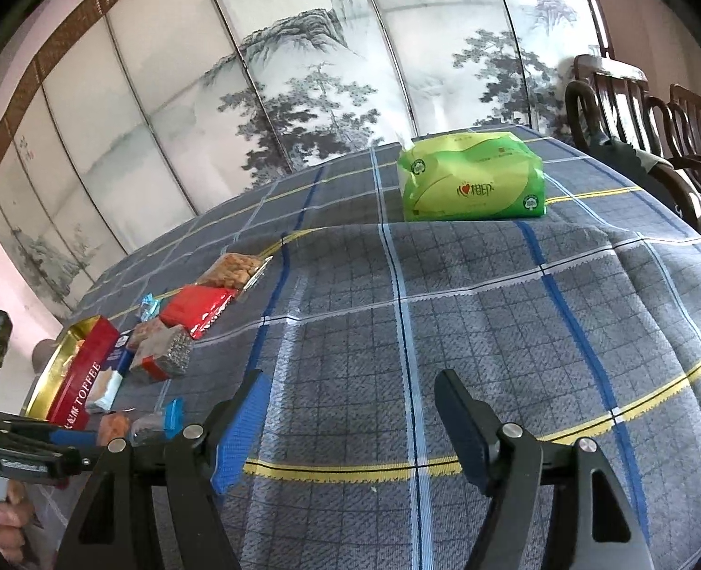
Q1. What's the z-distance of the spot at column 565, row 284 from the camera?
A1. I'd estimate 15.0 cm.

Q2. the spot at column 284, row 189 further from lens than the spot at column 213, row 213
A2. no

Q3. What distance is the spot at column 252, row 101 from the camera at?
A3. Looks like 81.2 cm.

